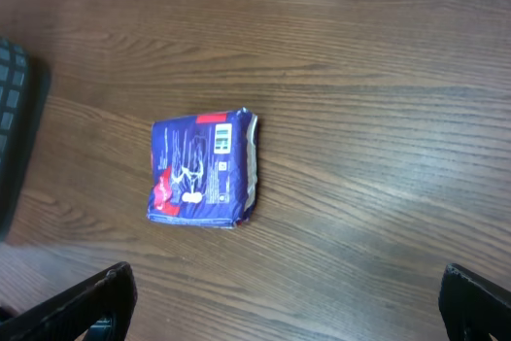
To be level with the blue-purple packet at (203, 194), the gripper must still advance 22cm.
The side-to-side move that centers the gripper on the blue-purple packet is 9cm left.
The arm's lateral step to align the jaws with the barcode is 7cm left.
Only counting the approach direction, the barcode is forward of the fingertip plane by 26cm.
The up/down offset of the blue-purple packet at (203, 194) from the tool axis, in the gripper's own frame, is 10cm down.
